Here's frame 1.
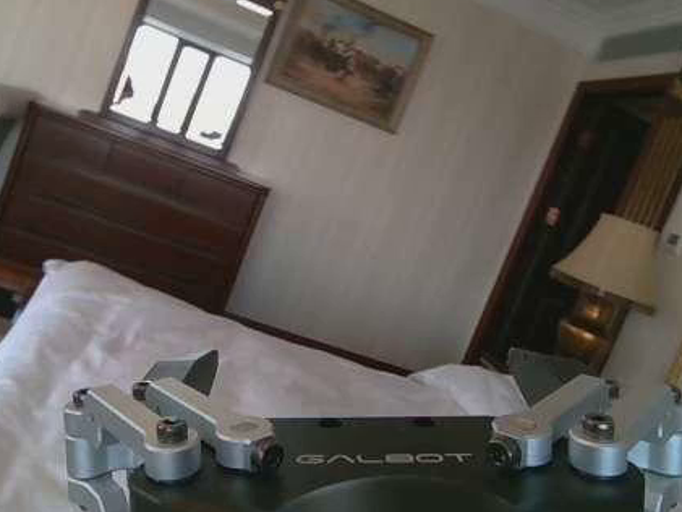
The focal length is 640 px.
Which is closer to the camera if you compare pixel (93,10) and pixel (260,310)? Pixel (93,10).
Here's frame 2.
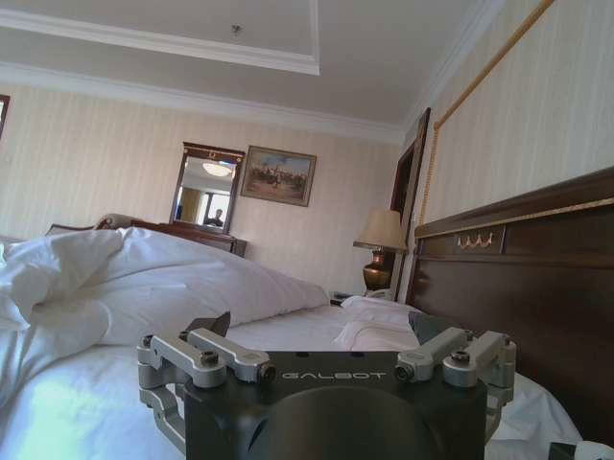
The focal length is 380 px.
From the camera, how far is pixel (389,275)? About 9.8 ft.
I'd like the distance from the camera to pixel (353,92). About 11.8 ft.
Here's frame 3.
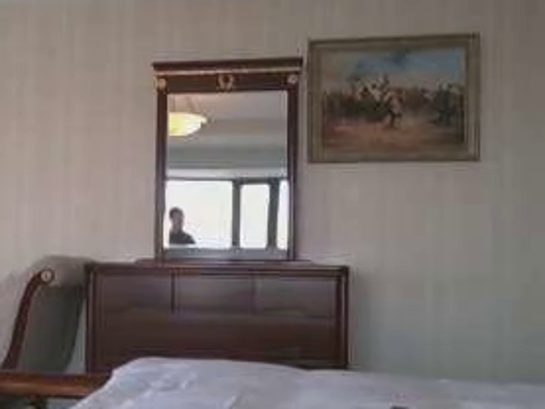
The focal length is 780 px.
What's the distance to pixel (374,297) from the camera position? About 12.2 ft.
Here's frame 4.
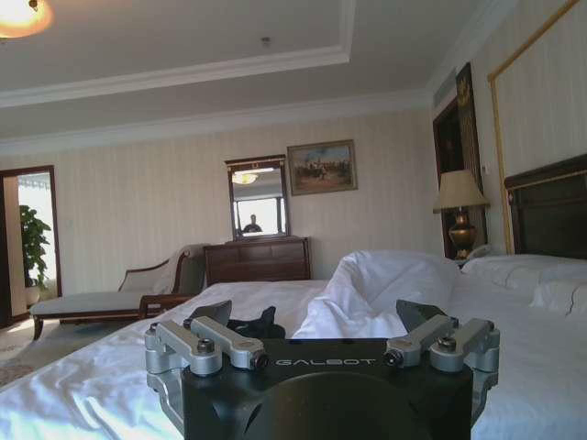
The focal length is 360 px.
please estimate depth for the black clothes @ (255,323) About 3.6 ft.
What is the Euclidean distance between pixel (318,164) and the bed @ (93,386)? About 12.0 ft.
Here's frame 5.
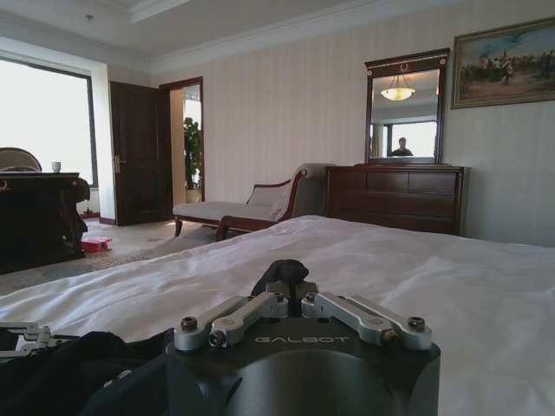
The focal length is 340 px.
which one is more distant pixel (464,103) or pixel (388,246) Pixel (464,103).
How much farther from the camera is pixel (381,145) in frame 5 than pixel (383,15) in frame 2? 2.8 ft.
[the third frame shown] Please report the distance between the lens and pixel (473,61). About 12.4 ft.
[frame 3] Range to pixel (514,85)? About 12.4 ft.
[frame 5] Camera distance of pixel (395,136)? About 10.4 ft.
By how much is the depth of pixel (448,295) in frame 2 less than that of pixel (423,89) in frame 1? 6.0 ft.
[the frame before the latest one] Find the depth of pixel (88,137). About 14.9 ft.
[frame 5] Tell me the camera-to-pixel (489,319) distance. About 1.8 ft.
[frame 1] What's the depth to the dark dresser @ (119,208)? About 9.6 ft.
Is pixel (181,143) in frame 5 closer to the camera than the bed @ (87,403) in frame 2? No.
